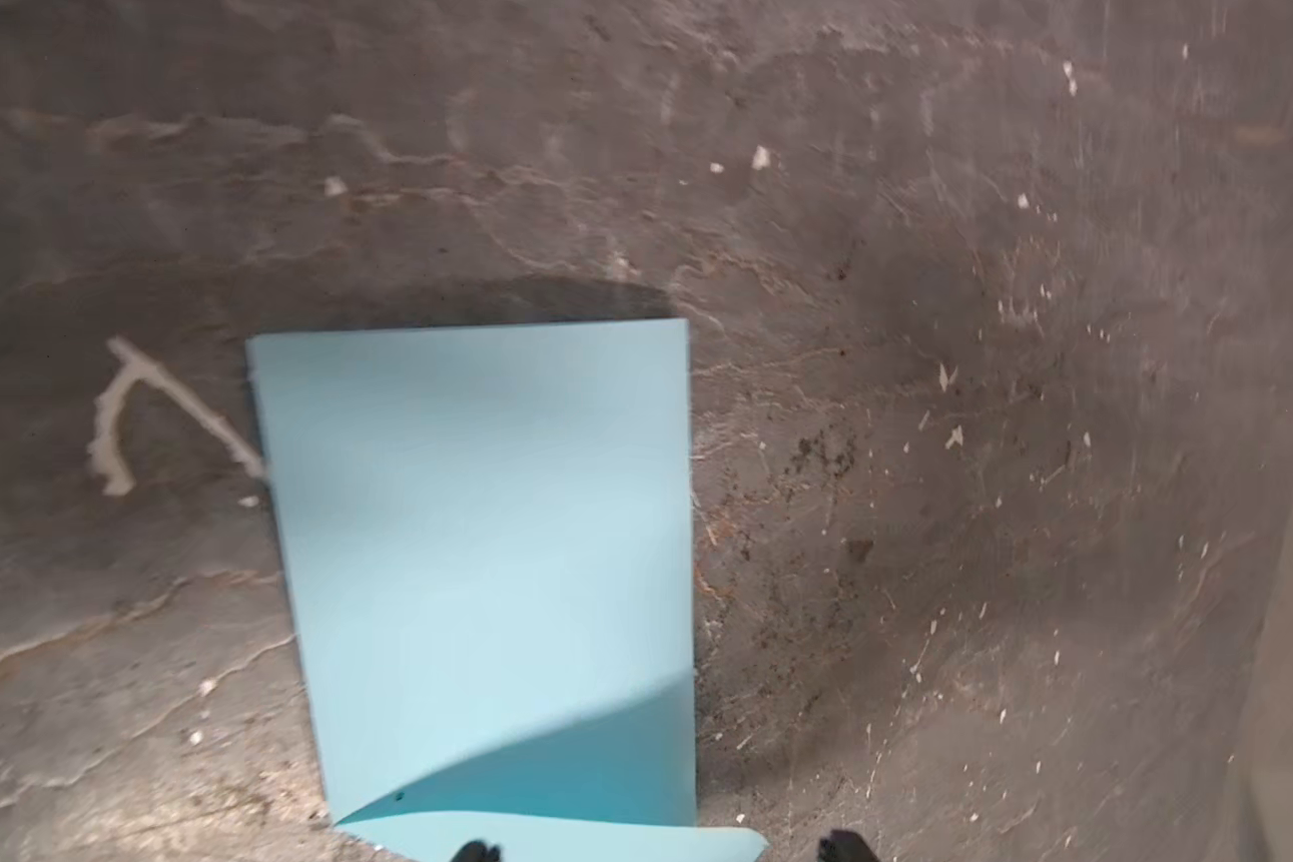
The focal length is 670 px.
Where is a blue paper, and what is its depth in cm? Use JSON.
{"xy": [477, 460], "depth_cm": 15.5}
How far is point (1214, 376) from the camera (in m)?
0.408
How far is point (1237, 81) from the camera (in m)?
0.358
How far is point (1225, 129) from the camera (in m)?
0.359
